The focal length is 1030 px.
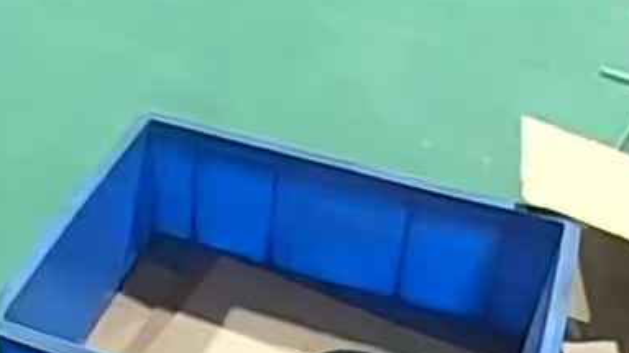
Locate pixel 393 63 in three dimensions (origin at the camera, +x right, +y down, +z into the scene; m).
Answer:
(0.147, -0.214, 2.005)

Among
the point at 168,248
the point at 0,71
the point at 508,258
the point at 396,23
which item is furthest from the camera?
the point at 396,23

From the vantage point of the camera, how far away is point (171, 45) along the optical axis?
6.263 ft

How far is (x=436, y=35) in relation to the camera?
2038 mm

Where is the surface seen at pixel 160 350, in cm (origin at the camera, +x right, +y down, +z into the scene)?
(-17.6, 19.9, 116.2)

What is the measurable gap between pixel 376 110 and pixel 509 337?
874 mm

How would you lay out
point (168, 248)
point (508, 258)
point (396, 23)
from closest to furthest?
1. point (508, 258)
2. point (168, 248)
3. point (396, 23)

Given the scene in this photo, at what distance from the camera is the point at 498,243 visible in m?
1.133

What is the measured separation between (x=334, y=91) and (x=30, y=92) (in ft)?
1.859

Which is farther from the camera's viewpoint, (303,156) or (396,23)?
(396,23)

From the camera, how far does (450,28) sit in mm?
2071

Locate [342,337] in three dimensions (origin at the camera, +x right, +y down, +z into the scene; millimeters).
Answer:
(32, 185, 1185)

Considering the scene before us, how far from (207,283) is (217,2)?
0.840 metres

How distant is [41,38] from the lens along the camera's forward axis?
1830 millimetres

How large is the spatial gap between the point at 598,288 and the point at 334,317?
0.960ft

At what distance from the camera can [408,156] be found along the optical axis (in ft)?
6.610

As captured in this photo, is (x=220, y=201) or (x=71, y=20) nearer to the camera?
(x=220, y=201)

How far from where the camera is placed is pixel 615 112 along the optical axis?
6.827 feet

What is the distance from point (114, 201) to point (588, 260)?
51.4 cm

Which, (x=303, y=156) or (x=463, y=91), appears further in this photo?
(x=463, y=91)

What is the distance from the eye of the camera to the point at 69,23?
1.839 metres

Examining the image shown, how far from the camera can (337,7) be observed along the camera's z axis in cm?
203.1

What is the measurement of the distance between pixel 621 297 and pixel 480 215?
0.555 ft
